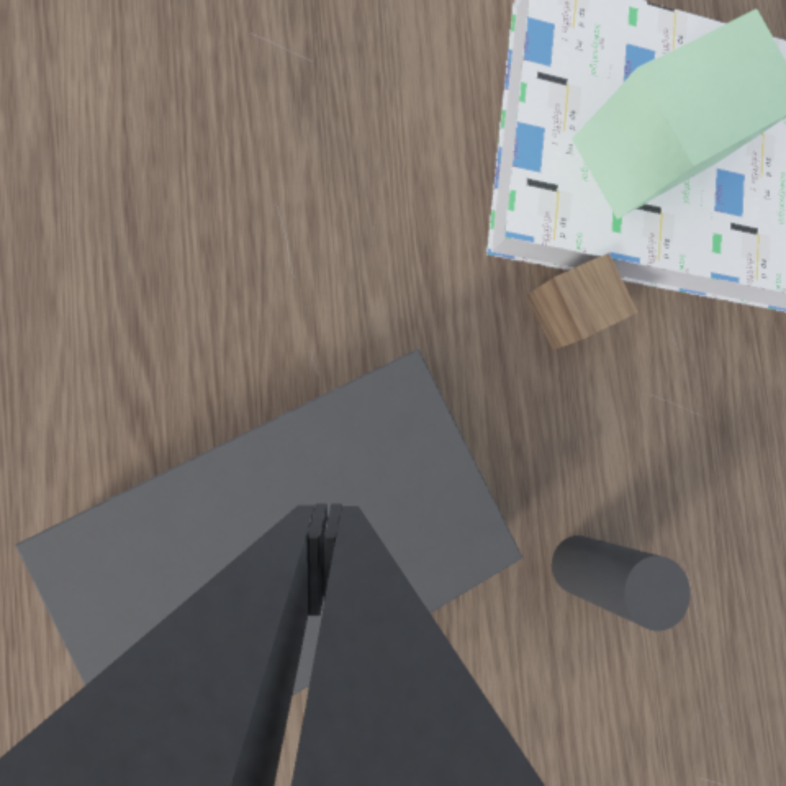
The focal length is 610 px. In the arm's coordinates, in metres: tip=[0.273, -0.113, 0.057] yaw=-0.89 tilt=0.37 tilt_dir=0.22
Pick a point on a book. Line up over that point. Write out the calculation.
Book: at (721, 218)
Where the gripper would land: (303, 500)
Offset right in the image ≈ 0.204 m
Offset up in the image ≈ 0.139 m
Image right, in the arm's axes = (cos(yaw), sin(yaw)) = (cos(-0.89), sin(-0.89)) = (0.629, -0.777)
Image up, in the arm's axes = (-sin(yaw), cos(yaw)) = (0.777, 0.629)
Move = offset right · image right + offset up · image up = 0.204 · (0.629, -0.777) + 0.139 · (0.777, 0.629) = (0.236, -0.071) m
Target = tip + move = (0.273, -0.113) + (0.236, -0.071) = (0.509, -0.184) m
Length of the move = √(0.236² + (-0.071)²) = 0.246 m
Lined up before the move (within 0.02 m)? 0.246 ≥ 0.02, so no
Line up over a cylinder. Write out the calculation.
Cylinder: at (623, 580)
Where the gripper would land: (303, 500)
Offset right in the image ≈ 0.123 m
Offset up in the image ≈ -0.029 m
Image right, in the arm's axes = (cos(yaw), sin(yaw)) = (cos(-0.89), sin(-0.89)) = (0.629, -0.777)
Image up, in the arm's axes = (-sin(yaw), cos(yaw)) = (0.777, 0.629)
Move = offset right · image right + offset up · image up = 0.123 · (0.629, -0.777) + (-0.029) · (0.777, 0.629) = (0.055, -0.114) m
Target = tip + move = (0.273, -0.113) + (0.055, -0.114) = (0.328, -0.227) m
Length of the move = √(0.055² + (-0.114)²) = 0.127 m
Lined up before the move (within 0.02 m)? 0.127 ≥ 0.02, so no
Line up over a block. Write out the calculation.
Block: at (582, 302)
Where the gripper would land: (303, 500)
Offset right in the image ≈ 0.124 m
Offset up in the image ≈ 0.088 m
Image right, in the arm's axes = (cos(yaw), sin(yaw)) = (cos(-0.89), sin(-0.89)) = (0.629, -0.777)
Image up, in the arm's axes = (-sin(yaw), cos(yaw)) = (0.777, 0.629)
Move = offset right · image right + offset up · image up = 0.124 · (0.629, -0.777) + 0.088 · (0.777, 0.629) = (0.146, -0.041) m
Target = tip + move = (0.273, -0.113) + (0.146, -0.041) = (0.419, -0.154) m
Length of the move = √(0.146² + (-0.041)²) = 0.152 m
Lined up before the move (within 0.02 m)? 0.152 ≥ 0.02, so no
